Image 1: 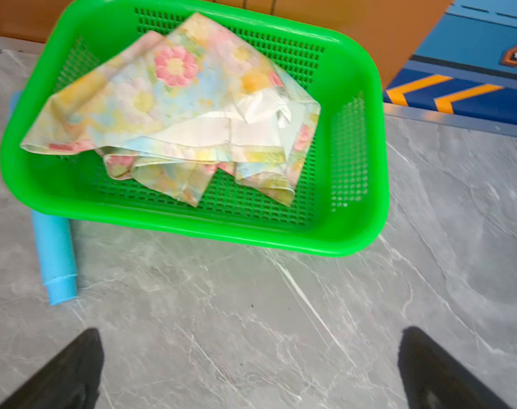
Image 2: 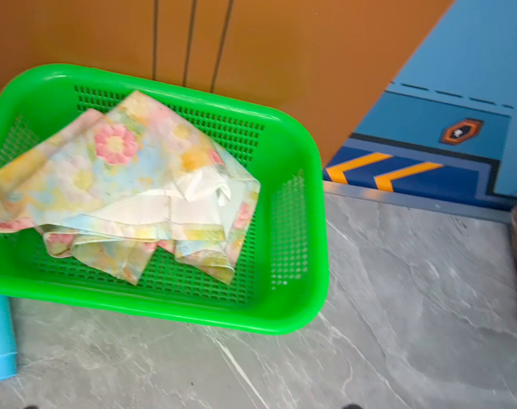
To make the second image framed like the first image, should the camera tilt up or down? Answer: Down.
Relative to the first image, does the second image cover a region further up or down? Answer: Up.
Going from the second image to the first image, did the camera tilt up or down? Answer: Down.
